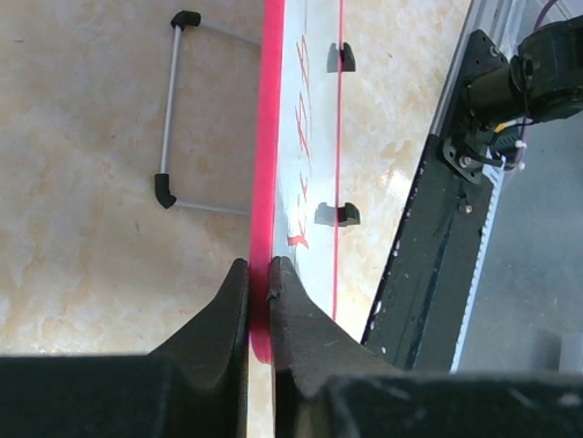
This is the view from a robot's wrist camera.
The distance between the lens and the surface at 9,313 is 293 mm.
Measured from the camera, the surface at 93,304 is 323 mm away.
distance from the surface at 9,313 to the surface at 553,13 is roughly 833 mm
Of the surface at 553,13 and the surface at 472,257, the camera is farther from the surface at 553,13.
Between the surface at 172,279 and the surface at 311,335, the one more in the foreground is the surface at 311,335.
